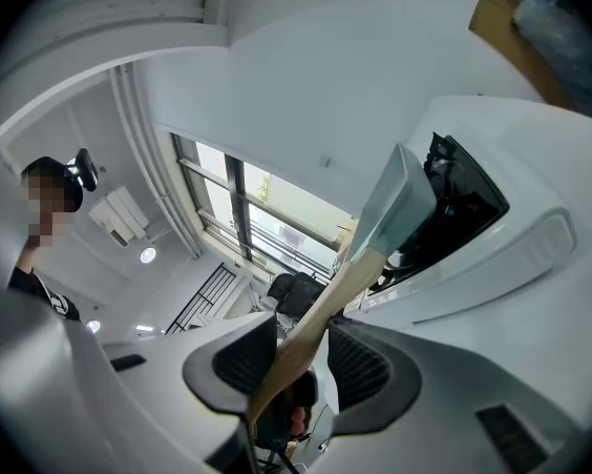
- Could you estimate how far the surface at <231, 146> is from the camera?
- ~1.64 m
- Looking at this photo, what's the depth of the surface at <172, 190>?
- ~3.45 m
- what depth is the surface at <203, 233> at
- ~5.05 m
- In this picture, how far from the camera is the surface at <167, 210>?
- ~3.68 m
- Which sits in front relative to the camera, the surface at <292, 182> or the surface at <176, 156>?
- the surface at <292, 182>
- Say how far the surface at <231, 146> is from the surface at <167, 210>.
- ~3.46 m
- The surface at <292, 182> and the surface at <203, 233>: distance?
- ~4.71 m
- how far the surface at <176, 156> from the surface at <286, 120>
- ~3.26 m
